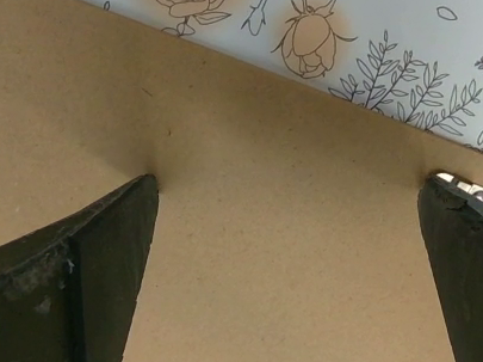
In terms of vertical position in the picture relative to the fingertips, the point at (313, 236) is further down.
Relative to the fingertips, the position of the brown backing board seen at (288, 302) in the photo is lower.
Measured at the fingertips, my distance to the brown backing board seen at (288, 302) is 2 in.
